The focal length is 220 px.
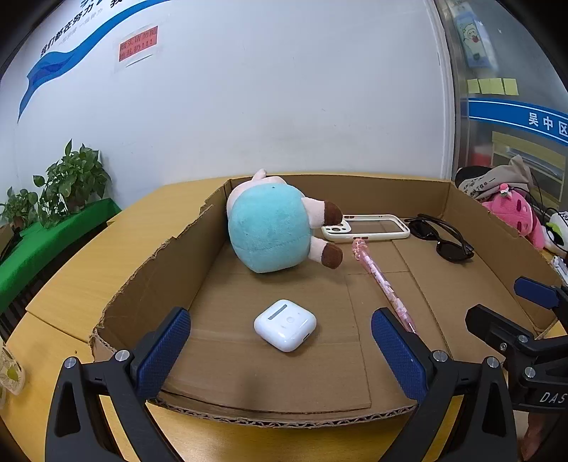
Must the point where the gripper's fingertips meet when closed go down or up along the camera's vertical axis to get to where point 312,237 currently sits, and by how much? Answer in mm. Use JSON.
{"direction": "up", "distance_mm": 43}

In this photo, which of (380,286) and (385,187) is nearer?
(380,286)

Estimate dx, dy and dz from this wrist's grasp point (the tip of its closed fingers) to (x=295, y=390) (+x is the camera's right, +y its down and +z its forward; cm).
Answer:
(1.1, 7.0, 0.2)

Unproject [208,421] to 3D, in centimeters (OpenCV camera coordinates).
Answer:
(-5.2, 12.6, 11.3)

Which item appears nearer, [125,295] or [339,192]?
[125,295]

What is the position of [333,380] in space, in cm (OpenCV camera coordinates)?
(3.9, 10.1, 13.7)

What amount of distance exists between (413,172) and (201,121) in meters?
0.920

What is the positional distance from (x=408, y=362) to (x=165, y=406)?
13.5 cm

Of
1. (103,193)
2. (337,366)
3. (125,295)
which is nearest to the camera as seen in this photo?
(125,295)

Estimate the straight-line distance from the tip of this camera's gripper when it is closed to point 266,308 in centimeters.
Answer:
8.3

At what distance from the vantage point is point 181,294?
199 mm

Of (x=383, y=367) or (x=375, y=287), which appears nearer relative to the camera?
(x=383, y=367)

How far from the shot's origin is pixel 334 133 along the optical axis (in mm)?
745

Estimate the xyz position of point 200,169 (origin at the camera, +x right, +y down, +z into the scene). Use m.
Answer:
(-0.332, -0.312, 0.817)

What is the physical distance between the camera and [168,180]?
83.4cm

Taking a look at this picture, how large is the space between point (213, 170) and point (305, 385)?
0.848 metres

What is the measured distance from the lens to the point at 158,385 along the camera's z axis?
0.211 feet

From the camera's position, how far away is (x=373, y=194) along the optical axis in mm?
364

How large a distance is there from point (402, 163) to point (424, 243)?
2.207 feet

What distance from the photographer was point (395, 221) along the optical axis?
35.0 centimetres

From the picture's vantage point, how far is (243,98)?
2.223 ft

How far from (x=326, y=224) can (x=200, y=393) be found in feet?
0.621

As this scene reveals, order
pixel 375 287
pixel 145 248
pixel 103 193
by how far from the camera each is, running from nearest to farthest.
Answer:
pixel 375 287 → pixel 145 248 → pixel 103 193

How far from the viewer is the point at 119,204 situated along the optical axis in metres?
0.876

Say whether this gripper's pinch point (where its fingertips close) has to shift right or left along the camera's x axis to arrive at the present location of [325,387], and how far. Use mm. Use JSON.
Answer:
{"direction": "right", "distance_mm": 33}

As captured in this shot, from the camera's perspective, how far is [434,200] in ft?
1.189
